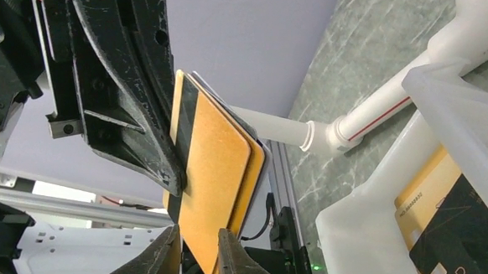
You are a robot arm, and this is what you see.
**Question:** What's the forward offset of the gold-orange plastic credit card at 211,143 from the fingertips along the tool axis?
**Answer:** I'd say 2.5 centimetres.

